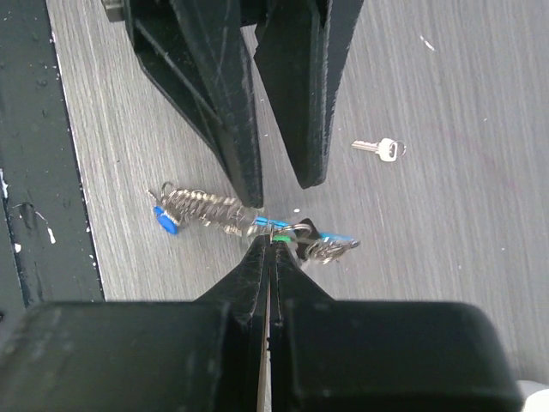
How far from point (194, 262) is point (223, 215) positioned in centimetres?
5.3

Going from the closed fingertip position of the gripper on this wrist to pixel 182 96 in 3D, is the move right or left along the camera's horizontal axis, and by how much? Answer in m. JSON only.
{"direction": "left", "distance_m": 0.036}

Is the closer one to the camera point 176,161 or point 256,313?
point 256,313

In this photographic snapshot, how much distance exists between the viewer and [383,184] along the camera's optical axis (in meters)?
0.358

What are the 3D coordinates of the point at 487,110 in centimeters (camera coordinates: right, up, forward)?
(24.6, 11.1, 38.7)

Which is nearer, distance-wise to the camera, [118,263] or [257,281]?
[257,281]

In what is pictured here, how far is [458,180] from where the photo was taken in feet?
1.242

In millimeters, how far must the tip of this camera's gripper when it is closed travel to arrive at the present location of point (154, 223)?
192

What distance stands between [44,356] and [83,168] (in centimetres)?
30.5

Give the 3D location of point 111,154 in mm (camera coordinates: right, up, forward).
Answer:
(-147, 46, 299)

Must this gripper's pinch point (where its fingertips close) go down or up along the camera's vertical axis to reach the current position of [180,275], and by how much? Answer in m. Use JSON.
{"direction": "down", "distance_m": 0.047}

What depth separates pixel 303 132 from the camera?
5.25 inches

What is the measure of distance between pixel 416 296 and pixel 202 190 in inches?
10.13

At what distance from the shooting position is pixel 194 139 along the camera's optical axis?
0.314 meters

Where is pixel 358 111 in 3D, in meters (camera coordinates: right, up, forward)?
(0.086, 0.099, 0.351)

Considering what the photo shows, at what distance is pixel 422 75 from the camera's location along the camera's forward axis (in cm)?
36.8

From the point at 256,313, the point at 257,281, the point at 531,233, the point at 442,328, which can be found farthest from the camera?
the point at 531,233

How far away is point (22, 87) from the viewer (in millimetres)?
282

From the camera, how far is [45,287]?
0.287 m

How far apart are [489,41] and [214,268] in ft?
1.319

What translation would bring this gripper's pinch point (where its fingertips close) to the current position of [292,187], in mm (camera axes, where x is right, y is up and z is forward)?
(20, 36, 187)

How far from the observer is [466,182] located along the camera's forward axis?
381 mm

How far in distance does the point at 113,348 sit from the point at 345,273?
1.098 feet

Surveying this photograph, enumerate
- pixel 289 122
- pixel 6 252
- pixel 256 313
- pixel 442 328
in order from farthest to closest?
1. pixel 6 252
2. pixel 289 122
3. pixel 256 313
4. pixel 442 328

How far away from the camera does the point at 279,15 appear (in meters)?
0.121

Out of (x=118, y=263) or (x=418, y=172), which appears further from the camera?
(x=418, y=172)

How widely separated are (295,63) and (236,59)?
1.22 inches
